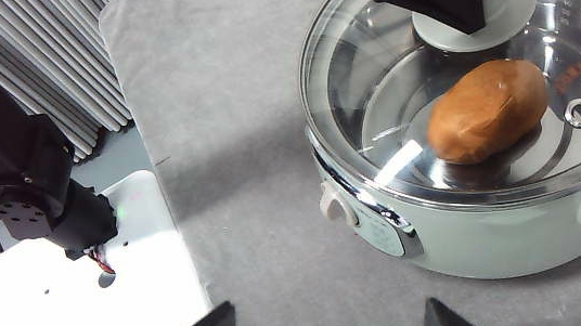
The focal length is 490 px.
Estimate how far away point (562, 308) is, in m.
0.36
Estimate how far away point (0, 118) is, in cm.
37.7
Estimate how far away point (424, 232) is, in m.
0.31
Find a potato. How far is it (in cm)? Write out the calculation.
Location: (495, 103)
Edges: (432, 147), (541, 75)
Apparent size = √((541 - 432)² + (147 - 75)²) = 131 px
True size ≈ 8.9 cm
Distance from the camera = focal length × true size / apparent size = 490 × 8.9 / 131 = 33.3 cm
